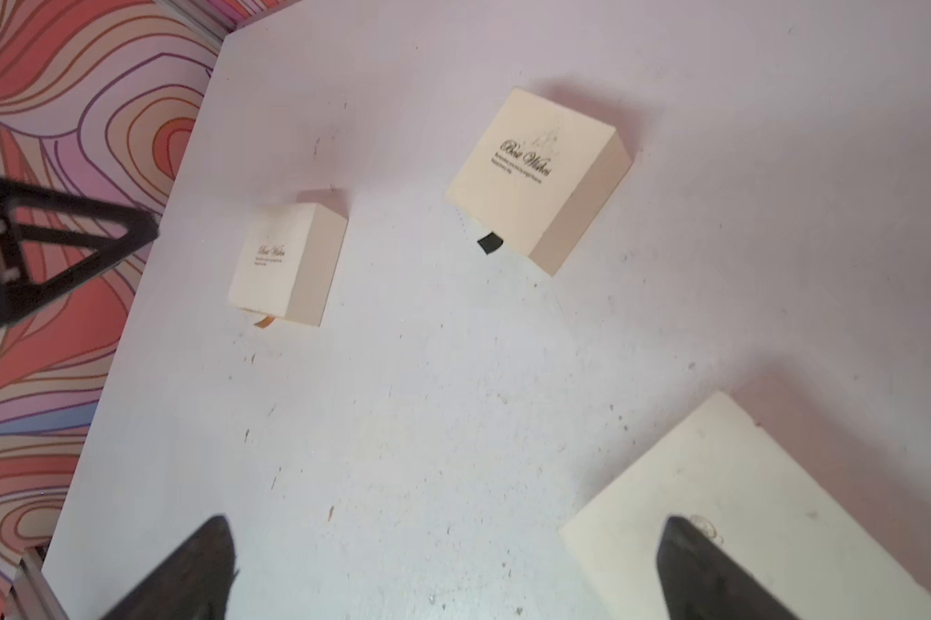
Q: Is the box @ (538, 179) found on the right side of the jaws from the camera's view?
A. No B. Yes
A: B. Yes
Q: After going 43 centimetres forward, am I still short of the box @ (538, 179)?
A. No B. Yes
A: A. No
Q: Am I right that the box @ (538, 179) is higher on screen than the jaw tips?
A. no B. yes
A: B. yes
